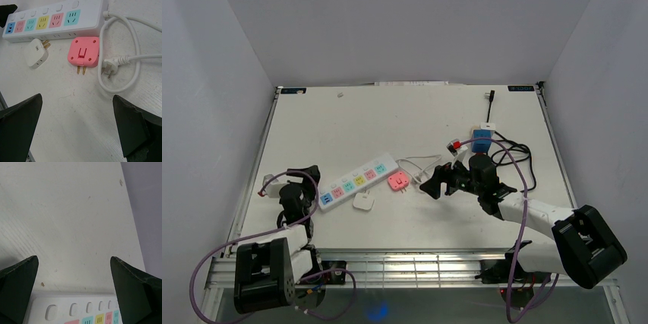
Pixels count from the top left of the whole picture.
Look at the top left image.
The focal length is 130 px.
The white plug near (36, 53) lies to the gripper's left.
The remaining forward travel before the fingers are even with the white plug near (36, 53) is 17 centimeters.
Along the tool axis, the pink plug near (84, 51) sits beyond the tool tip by 12 centimeters.
